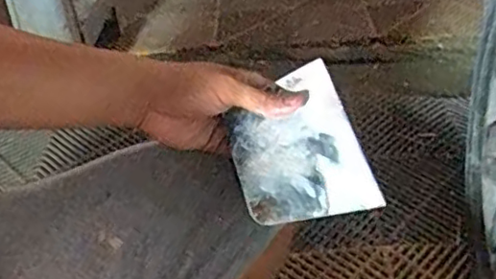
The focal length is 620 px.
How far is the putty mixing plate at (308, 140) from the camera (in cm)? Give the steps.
Opposite edges: (305, 64), (370, 211)
Actual span ≈ 13.0 cm
Span in the image = sqrt((370 - 305)^2 + (211 - 64)^2) = 161 px
Depth = focal length * actual span / span in the image = 620 * 13.0 / 161 = 50.1 cm
